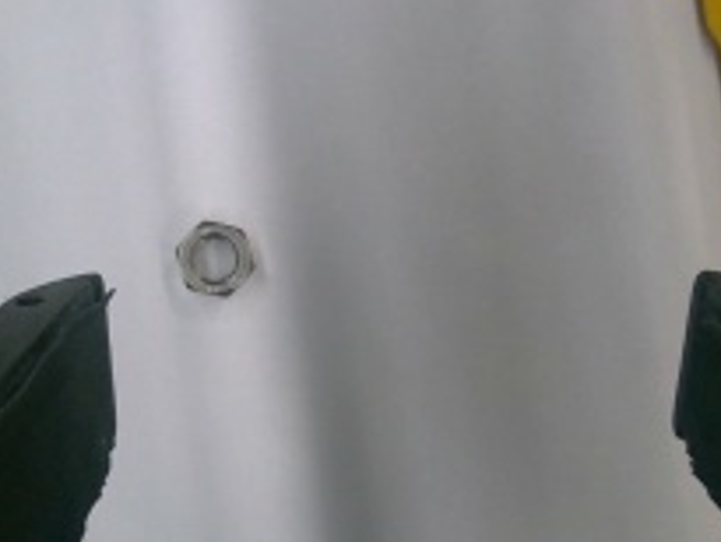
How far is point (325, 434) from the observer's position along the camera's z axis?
0.235m

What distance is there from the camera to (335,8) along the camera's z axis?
24.3 cm

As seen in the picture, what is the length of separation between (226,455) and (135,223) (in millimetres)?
75

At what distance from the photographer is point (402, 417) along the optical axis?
239 millimetres

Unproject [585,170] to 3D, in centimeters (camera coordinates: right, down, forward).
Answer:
(7.3, -3.3, 25.4)

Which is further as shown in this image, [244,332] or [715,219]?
[715,219]

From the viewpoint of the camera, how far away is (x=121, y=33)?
0.758ft

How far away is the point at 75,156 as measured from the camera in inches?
8.93

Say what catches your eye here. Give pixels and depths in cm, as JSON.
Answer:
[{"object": "nut", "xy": [216, 258], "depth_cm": 23.2}]

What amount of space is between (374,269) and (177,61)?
8.9 centimetres

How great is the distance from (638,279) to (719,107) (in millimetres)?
66

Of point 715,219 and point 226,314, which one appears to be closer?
point 226,314

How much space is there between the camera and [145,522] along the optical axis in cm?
22.5

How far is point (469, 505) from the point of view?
0.791ft

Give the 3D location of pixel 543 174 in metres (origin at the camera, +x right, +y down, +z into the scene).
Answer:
(0.059, -0.031, 0.251)

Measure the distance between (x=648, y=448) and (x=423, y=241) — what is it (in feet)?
0.327

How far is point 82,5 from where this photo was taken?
23.0 cm
